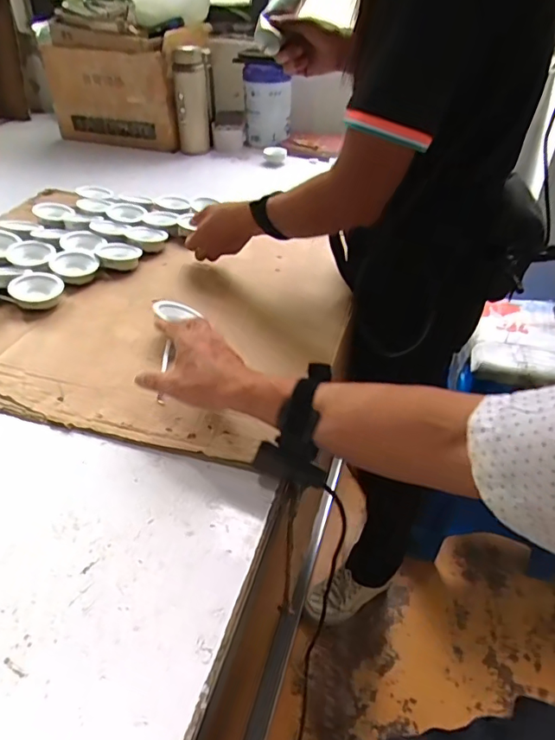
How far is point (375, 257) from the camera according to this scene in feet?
2.667

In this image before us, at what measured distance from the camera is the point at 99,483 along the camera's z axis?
1.650 feet

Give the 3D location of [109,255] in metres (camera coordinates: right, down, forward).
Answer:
(-0.278, -0.190, 0.839)

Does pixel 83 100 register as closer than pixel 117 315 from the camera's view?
No

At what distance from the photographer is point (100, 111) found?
139.6 cm

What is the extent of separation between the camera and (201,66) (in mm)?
1294

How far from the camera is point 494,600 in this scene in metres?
1.233

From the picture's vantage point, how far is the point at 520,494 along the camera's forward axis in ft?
1.064

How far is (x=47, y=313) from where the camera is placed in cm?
75.1

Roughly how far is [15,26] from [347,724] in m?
2.133

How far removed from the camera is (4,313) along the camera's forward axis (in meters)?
0.746

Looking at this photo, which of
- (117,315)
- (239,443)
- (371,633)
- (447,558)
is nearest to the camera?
(239,443)

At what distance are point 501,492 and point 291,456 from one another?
19.8 cm

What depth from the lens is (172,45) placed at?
128.8 centimetres

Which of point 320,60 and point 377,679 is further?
point 377,679

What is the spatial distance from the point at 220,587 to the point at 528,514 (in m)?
0.246

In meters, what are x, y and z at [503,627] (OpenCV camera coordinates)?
(0.528, 0.601, 1.184)

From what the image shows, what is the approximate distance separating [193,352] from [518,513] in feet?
1.037

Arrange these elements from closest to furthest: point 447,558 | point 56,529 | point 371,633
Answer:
point 56,529
point 371,633
point 447,558

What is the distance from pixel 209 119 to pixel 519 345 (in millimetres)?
1008

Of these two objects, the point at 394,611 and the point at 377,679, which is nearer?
the point at 377,679

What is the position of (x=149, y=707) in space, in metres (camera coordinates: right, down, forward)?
(-0.089, 0.236, 0.355)

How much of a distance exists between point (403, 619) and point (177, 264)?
3.107ft
